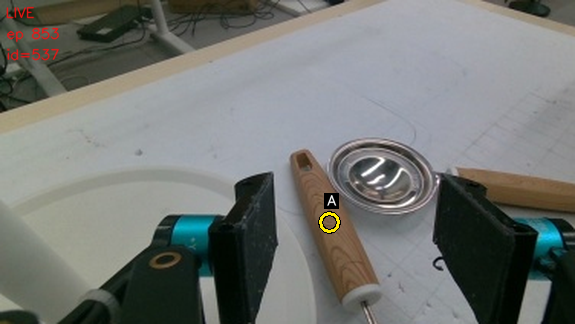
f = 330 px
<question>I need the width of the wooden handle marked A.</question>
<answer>approx. 2.2 centimeters</answer>
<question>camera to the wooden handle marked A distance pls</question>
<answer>approx. 18.4 centimeters</answer>
